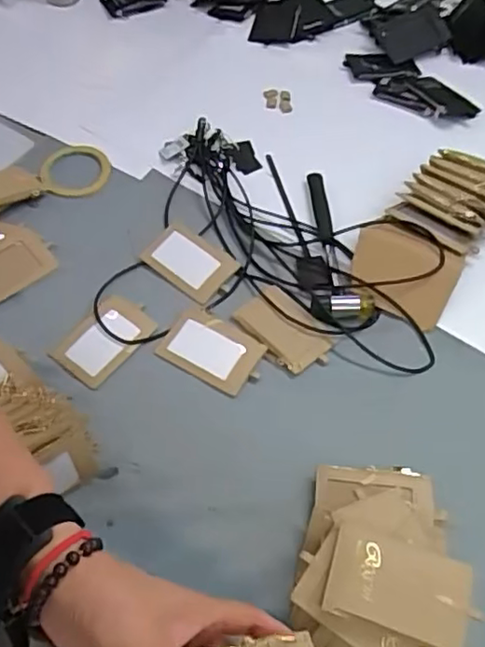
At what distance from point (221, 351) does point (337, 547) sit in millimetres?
265

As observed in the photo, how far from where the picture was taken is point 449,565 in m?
0.508

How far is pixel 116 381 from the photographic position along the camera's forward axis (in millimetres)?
685

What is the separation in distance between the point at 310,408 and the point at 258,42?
68.5 centimetres

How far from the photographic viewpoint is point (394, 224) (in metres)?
0.780

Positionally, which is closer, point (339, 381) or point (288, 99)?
point (339, 381)

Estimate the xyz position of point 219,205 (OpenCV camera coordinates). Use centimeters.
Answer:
(-3.2, -16.0, 84.0)

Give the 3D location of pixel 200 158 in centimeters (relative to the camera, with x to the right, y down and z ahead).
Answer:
(-6.1, -23.5, 87.9)

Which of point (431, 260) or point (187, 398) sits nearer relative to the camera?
point (187, 398)

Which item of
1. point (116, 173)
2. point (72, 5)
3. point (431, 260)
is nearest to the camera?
point (431, 260)

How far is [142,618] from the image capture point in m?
0.334

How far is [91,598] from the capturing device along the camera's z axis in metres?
0.330

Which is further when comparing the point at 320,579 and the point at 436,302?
the point at 436,302

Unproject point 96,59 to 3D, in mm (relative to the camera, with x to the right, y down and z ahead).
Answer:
(-241, -435, 1005)

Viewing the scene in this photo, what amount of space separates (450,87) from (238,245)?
49.6 cm

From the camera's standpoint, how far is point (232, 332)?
0.721 m

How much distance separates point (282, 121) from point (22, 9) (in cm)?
50.3

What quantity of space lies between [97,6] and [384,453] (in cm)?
91.0

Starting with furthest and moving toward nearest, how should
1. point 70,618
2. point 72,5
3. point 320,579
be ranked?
point 72,5
point 320,579
point 70,618

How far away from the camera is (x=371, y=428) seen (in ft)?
2.194

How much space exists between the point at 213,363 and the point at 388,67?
0.626m

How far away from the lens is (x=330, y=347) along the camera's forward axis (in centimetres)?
72.4

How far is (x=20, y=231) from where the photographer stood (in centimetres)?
78.5
